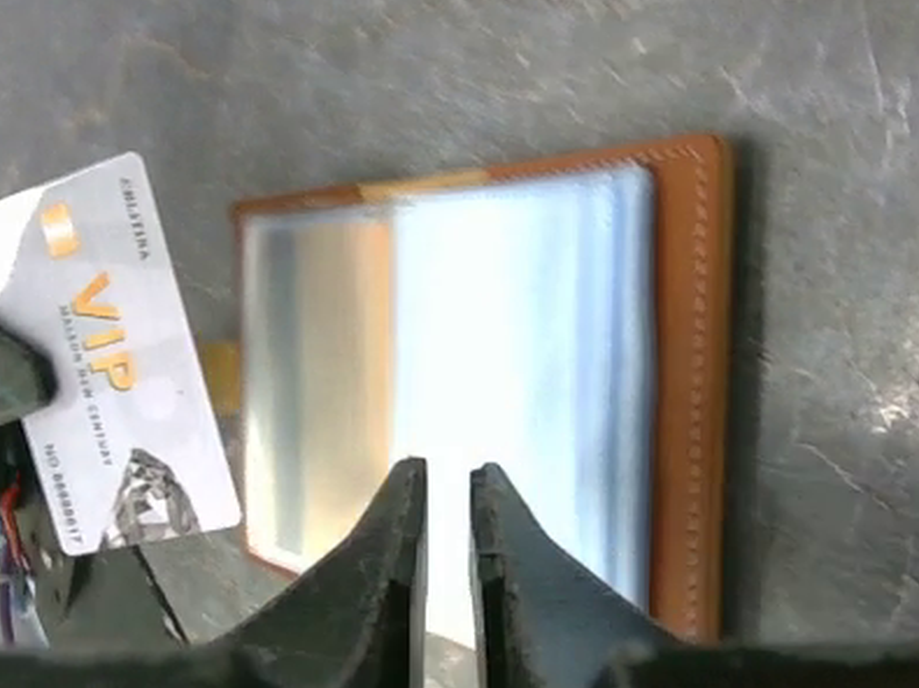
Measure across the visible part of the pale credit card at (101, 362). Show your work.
Actual size ≈ 8.4 cm
Opposite edges: (51, 184), (151, 540)
Apparent size = sqrt((151 - 51)^2 + (540 - 184)^2) = 370 px
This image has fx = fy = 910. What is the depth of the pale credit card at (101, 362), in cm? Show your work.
Depth = focal length * actual size / apparent size = 910 * 8.4 / 370 = 20.7 cm
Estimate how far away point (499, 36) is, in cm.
18.7
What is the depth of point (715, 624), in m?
0.147
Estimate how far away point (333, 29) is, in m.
0.234
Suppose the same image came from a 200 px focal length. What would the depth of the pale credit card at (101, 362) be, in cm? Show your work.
Depth = focal length * actual size / apparent size = 200 * 8.4 / 370 = 4.5 cm
